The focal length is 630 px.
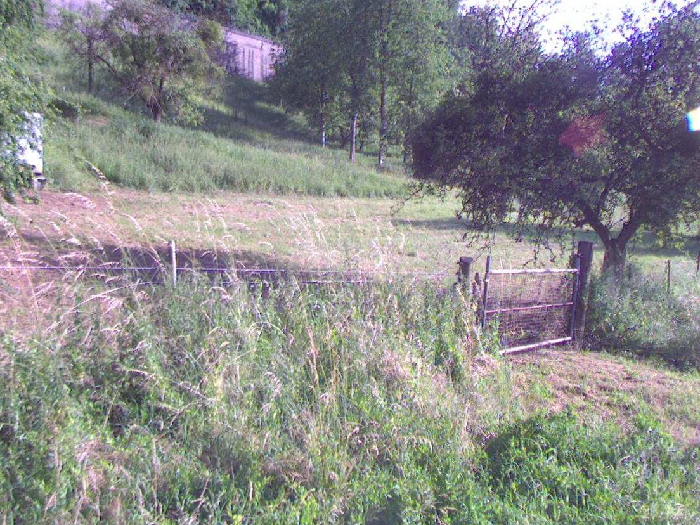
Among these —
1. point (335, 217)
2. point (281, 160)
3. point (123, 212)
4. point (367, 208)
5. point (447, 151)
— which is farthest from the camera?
point (281, 160)

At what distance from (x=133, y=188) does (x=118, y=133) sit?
224 inches

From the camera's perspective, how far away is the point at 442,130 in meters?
14.6

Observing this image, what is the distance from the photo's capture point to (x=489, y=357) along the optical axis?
7.34m

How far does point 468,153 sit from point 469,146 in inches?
61.5

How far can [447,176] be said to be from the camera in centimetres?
1628

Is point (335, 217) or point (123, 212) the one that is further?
point (335, 217)

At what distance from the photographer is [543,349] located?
9.64m

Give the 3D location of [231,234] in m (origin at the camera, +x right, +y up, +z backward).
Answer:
(-3.58, 0.81, -18.66)

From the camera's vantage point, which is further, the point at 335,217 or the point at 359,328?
the point at 335,217

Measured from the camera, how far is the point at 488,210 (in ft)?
48.7

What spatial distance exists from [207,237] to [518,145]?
834 centimetres

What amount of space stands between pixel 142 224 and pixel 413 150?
803cm

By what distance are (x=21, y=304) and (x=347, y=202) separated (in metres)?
24.5

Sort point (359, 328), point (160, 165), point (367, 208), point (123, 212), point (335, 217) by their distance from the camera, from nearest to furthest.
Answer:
point (359, 328)
point (123, 212)
point (335, 217)
point (160, 165)
point (367, 208)

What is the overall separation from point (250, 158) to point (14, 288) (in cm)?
2578

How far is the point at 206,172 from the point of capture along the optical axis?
29313 millimetres

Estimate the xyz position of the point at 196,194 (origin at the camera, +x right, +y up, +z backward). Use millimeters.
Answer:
(-6787, 2846, -27098)

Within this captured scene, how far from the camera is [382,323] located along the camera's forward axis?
649 centimetres

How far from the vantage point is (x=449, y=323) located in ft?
23.7

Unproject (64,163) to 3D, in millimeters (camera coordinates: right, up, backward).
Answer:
(-10853, 3608, -22885)

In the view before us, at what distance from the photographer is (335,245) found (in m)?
20.4

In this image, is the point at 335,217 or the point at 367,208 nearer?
the point at 335,217
